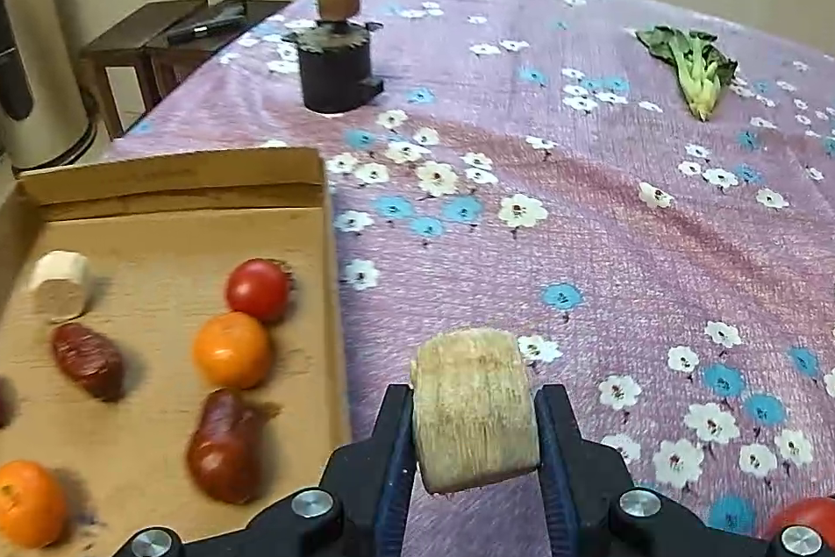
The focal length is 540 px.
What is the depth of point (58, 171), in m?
0.246
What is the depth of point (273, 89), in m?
0.403
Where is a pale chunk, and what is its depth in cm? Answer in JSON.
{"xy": [474, 410], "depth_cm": 10.3}
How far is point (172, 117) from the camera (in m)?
0.361
